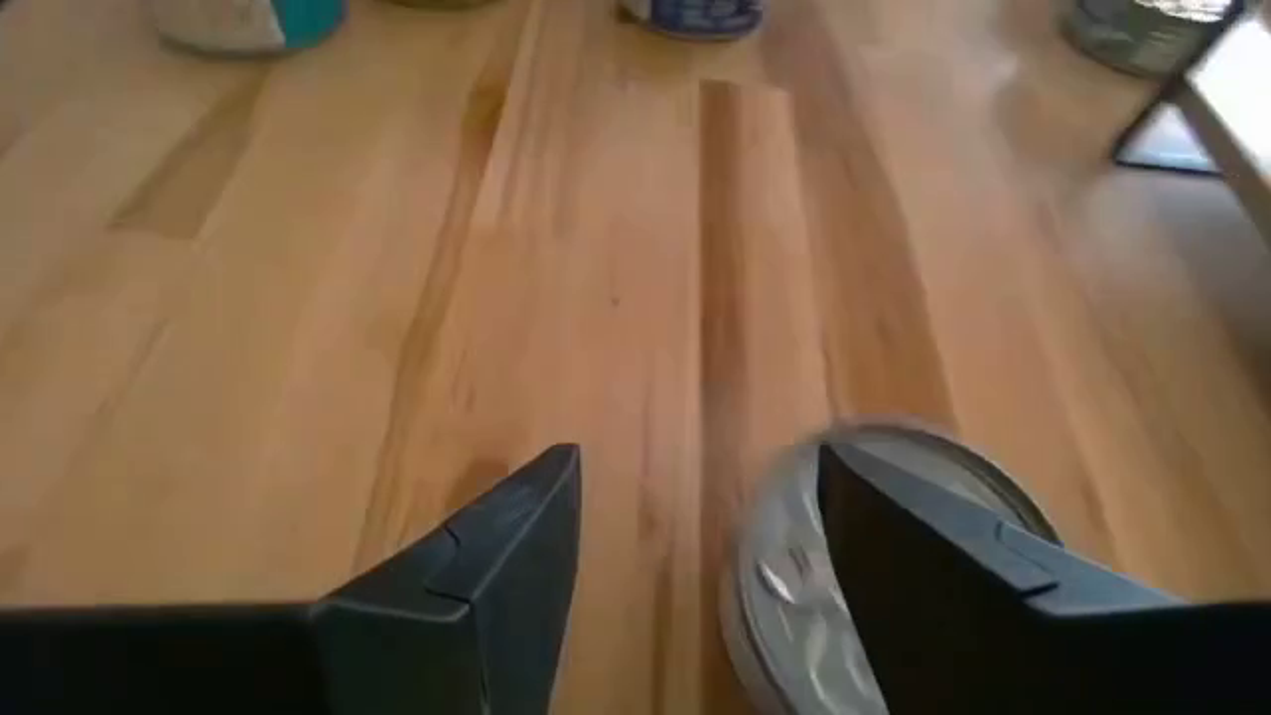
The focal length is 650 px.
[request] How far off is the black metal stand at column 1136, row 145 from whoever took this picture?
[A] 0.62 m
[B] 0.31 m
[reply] B
